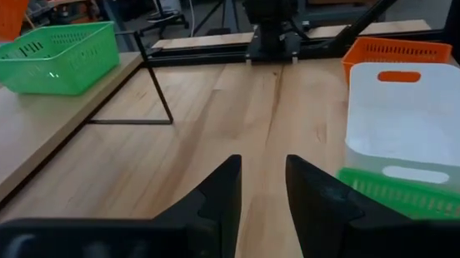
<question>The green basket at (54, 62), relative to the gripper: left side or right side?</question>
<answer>left</answer>
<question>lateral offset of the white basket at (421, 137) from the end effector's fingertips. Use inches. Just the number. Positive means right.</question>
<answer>9.7</answer>
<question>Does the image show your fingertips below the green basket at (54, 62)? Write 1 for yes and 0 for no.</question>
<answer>1</answer>
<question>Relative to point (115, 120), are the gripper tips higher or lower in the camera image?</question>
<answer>lower</answer>
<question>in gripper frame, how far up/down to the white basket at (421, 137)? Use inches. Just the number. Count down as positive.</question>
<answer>3.8</answer>
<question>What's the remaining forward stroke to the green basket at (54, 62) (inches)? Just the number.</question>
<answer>8.3</answer>
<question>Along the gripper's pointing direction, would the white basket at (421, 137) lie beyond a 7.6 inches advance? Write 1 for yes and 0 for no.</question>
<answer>1</answer>
